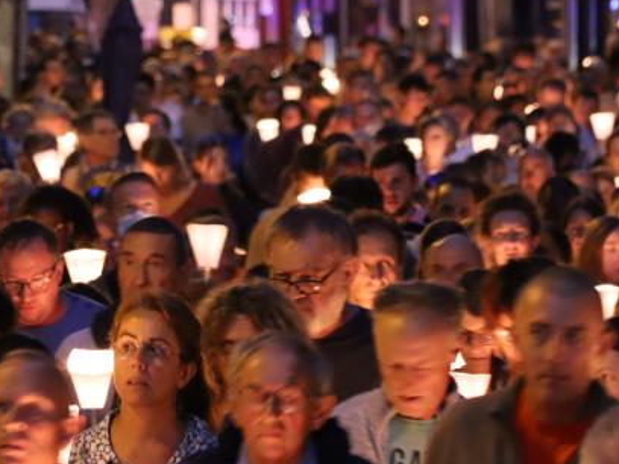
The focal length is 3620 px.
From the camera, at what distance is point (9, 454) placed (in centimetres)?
863

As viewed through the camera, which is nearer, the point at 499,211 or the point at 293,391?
the point at 293,391

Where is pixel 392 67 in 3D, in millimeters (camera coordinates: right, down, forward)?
(757, -1508, 33133)

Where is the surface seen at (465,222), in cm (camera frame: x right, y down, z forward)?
(65, -4, 1507)

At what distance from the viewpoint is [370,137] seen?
2126cm

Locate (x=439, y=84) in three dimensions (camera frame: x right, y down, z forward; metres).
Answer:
(0.99, -1.13, 27.51)

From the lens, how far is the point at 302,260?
10.9 meters

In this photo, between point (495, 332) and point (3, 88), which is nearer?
point (495, 332)

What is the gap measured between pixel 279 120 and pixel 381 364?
45.1 ft

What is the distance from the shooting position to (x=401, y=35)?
4443 cm

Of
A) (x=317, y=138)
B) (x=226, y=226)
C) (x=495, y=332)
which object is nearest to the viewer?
(x=495, y=332)

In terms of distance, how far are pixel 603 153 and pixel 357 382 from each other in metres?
10.5

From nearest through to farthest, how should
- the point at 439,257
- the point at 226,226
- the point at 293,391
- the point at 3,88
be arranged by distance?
the point at 293,391 → the point at 439,257 → the point at 226,226 → the point at 3,88

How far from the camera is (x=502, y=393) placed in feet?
28.7

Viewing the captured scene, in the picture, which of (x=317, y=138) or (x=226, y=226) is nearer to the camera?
(x=226, y=226)

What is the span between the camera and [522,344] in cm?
869

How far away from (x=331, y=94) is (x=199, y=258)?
11.8m

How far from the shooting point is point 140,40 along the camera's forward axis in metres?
29.5

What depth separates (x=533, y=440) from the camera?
8614 mm

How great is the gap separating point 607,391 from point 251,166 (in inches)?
539

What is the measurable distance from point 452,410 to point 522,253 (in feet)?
15.3

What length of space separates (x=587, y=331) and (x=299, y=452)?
29.9 inches

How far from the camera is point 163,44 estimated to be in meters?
51.7
